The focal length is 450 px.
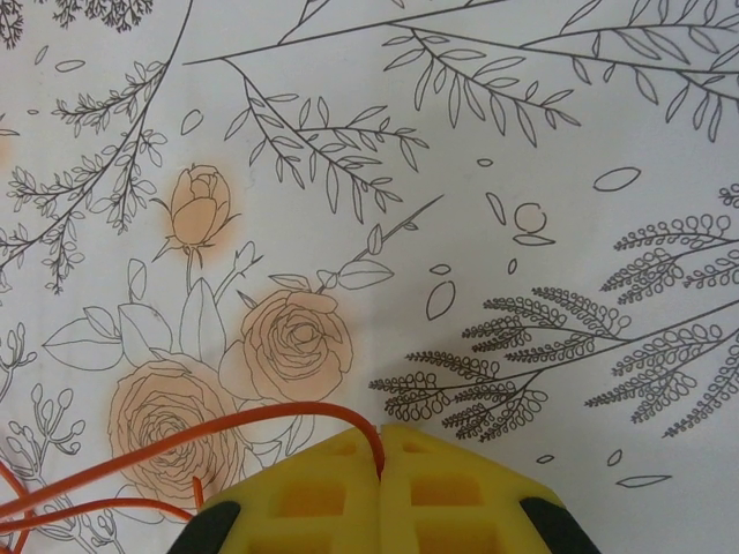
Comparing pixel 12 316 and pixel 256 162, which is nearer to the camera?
pixel 256 162

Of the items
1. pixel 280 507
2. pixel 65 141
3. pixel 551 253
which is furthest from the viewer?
pixel 65 141

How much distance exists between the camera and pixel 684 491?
8.2 centimetres

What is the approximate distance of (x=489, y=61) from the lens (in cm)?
8.7

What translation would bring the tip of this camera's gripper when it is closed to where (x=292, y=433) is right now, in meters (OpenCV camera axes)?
(-0.019, 0.000, 0.009)

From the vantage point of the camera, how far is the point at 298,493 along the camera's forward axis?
7.2cm

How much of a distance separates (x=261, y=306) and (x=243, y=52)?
2.25 inches

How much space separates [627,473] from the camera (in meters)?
0.084

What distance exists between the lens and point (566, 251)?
8.5 centimetres

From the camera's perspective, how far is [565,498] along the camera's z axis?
8.7cm

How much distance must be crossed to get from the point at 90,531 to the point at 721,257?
0.522 feet

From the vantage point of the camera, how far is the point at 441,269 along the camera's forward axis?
91mm

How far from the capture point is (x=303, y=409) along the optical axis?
0.099 metres

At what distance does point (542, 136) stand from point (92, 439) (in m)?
0.130

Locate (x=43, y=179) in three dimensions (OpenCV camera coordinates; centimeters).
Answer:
(-8.6, -2.5, 11.6)

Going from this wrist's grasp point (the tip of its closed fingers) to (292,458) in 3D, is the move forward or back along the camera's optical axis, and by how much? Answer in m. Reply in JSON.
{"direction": "back", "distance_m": 0.017}

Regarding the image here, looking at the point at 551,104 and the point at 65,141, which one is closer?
the point at 551,104

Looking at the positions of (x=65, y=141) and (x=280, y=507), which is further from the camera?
(x=65, y=141)

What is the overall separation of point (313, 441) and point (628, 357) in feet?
0.220

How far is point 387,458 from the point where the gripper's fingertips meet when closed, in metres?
0.019

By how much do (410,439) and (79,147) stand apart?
0.351ft

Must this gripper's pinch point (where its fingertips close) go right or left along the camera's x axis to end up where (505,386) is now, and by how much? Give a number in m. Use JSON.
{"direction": "right", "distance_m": 0.025}

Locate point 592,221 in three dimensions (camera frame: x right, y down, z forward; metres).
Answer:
(0.041, -0.010, 0.084)

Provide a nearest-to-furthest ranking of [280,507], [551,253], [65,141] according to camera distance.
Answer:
[280,507], [551,253], [65,141]

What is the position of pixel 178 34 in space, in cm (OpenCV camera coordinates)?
(-4.5, -5.7, 10.4)

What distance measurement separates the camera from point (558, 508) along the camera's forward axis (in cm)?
6.0
